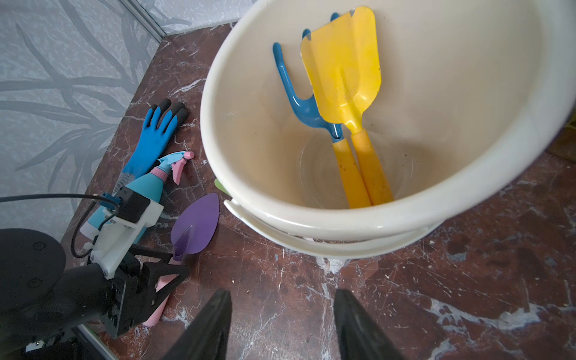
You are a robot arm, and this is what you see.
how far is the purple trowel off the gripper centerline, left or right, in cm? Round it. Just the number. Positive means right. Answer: -14
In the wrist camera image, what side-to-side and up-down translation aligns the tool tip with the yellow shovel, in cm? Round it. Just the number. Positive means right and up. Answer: 5, 11
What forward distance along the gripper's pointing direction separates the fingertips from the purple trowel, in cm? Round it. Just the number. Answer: 20
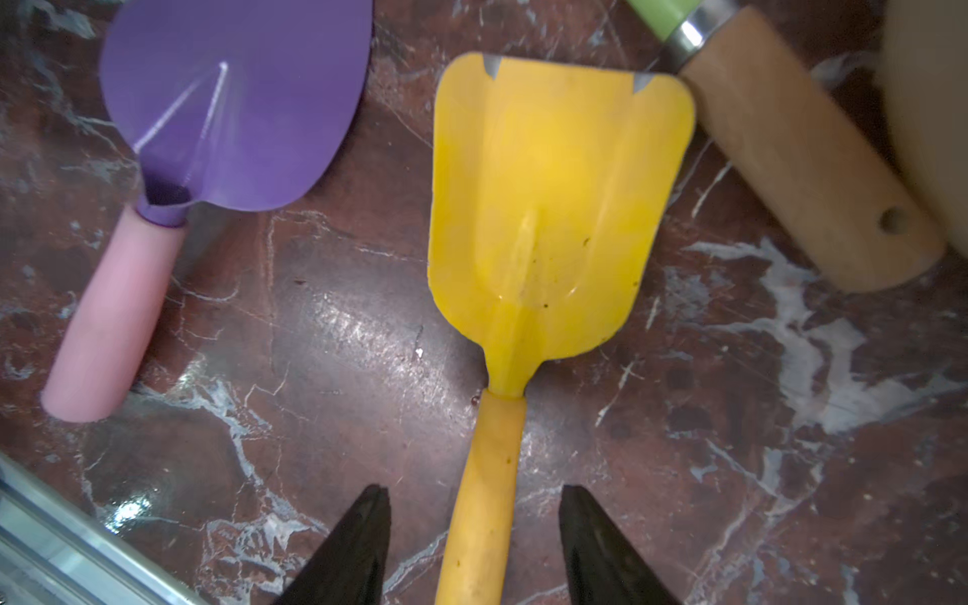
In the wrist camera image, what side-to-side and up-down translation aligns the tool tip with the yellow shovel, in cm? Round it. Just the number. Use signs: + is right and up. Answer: 3, 8
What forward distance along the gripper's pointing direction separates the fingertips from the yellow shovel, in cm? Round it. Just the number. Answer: 5
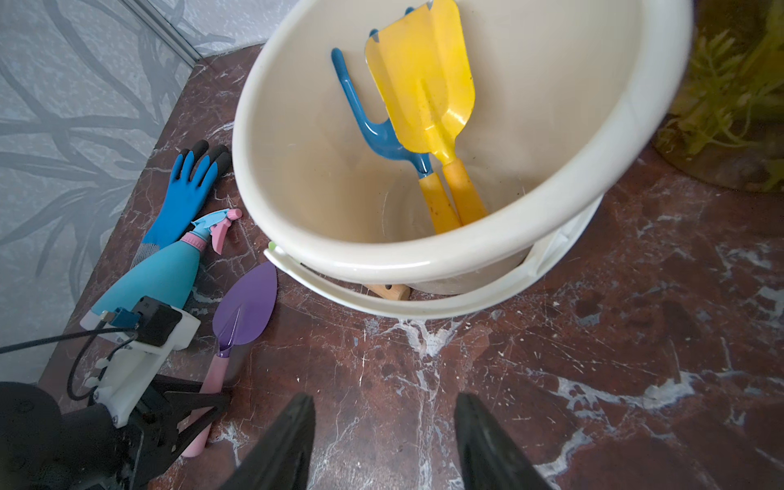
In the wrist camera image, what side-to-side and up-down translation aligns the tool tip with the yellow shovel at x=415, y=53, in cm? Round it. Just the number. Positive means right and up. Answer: 2, 12
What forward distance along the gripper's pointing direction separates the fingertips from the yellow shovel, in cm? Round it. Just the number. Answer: 17
